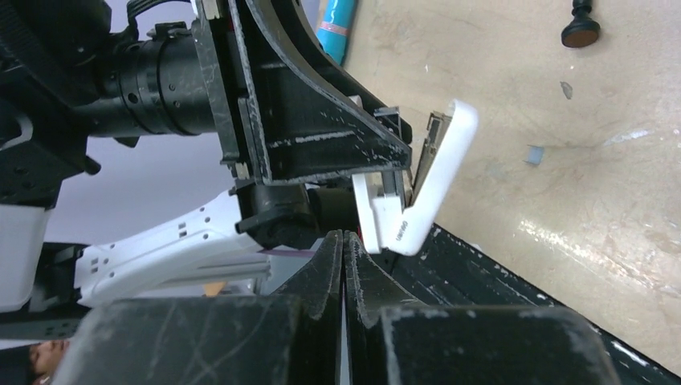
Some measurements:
Compute the depth difference, the surface at [469, 273] minus the surface at [610, 342].
=> Around 9.1 cm, I think.
Give the depth of the surface at [333, 33] relative to the camera.
=> It's 45.9 cm away.
How far would I have to move to get from the surface at [139, 318] to the surface at [610, 342] in a straight line?
=> Approximately 27.2 cm.
For this image, determine the depth of the surface at [625, 208].
=> The depth is 21.2 cm.
Please report the distance between the lens and the surface at [193, 93].
=> About 18.7 cm.
